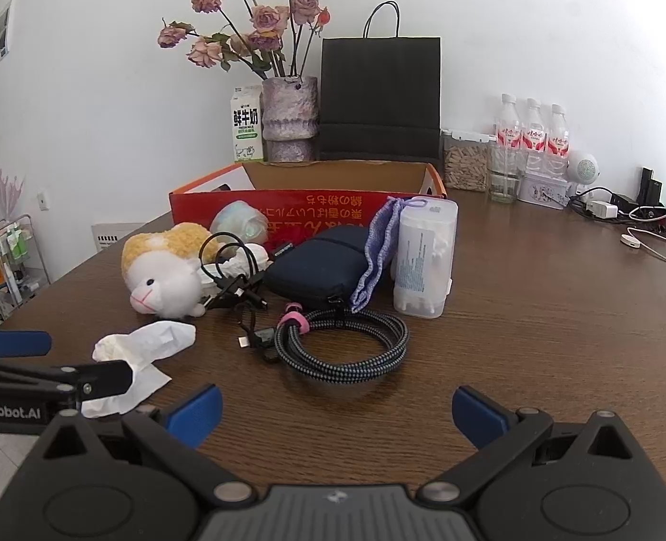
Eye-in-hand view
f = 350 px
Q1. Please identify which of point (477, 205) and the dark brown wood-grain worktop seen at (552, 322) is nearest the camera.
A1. The dark brown wood-grain worktop seen at (552, 322).

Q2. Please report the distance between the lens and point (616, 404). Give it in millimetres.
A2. 173 mm.

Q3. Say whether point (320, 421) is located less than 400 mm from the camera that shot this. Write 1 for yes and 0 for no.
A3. 1

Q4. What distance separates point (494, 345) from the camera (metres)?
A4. 0.243 m.

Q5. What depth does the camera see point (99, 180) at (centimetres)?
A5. 107.9 cm.

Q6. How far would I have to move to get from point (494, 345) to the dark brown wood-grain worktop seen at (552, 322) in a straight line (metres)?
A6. 0.075 m.

